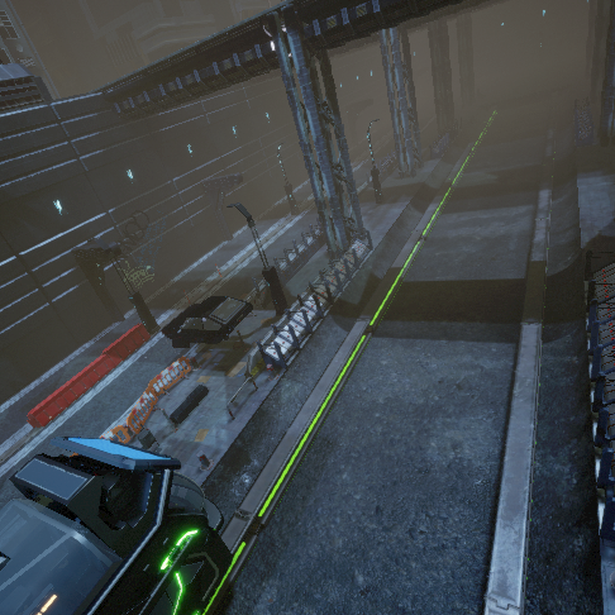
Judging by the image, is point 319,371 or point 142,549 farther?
point 319,371

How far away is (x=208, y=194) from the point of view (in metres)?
32.3

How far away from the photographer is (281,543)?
35.7ft

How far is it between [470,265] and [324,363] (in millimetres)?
10106

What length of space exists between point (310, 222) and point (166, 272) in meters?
11.6

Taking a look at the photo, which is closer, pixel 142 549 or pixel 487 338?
pixel 142 549

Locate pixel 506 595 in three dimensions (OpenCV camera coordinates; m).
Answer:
(4.06, 5.87, 7.89)

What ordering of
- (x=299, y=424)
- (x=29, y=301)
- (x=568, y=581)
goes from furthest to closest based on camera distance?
1. (x=29, y=301)
2. (x=299, y=424)
3. (x=568, y=581)

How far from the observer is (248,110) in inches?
1466

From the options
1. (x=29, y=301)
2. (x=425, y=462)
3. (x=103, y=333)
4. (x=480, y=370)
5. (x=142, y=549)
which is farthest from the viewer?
(x=103, y=333)

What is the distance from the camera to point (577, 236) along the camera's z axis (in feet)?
63.7

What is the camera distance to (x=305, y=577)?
9922 millimetres

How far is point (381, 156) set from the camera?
1799 inches

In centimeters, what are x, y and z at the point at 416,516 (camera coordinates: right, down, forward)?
(295, 565, 1055)

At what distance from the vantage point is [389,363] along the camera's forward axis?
1639 centimetres

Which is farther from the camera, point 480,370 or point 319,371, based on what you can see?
point 319,371

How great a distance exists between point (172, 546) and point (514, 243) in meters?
21.8

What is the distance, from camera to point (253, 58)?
2047 centimetres

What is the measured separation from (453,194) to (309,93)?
16.5 m

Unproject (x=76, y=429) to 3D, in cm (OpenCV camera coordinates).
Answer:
(-961, 512, 1646)

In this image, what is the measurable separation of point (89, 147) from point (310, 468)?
892 inches

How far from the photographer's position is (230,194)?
35.0 meters

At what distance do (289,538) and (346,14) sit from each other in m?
19.7
